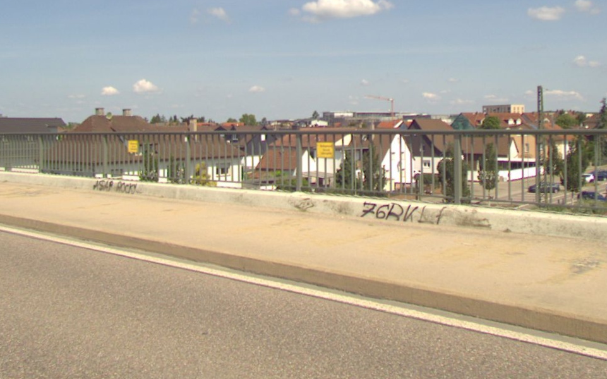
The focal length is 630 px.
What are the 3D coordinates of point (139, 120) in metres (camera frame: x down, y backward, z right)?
(-6.47, -60.17, -15.95)

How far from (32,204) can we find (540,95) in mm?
55964

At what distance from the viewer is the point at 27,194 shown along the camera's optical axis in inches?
487

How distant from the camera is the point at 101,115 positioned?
5724cm

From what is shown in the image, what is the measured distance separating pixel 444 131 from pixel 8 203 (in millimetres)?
7654

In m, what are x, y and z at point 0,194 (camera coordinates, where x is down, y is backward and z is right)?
(0.08, -12.37, -5.99)

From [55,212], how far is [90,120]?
49.3 meters

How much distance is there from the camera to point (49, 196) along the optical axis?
12040 millimetres

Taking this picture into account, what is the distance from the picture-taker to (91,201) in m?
11.0

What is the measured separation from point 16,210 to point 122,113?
169 feet

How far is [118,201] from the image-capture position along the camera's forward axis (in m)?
10.9

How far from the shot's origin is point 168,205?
401 inches

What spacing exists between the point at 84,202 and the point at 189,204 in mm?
1970

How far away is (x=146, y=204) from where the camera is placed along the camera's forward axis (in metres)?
10.4

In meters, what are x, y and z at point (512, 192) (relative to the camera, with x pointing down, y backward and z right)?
(0.01, -7.34, 2.38)

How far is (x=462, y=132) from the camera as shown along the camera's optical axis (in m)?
7.57

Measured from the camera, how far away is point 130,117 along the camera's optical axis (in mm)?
59746
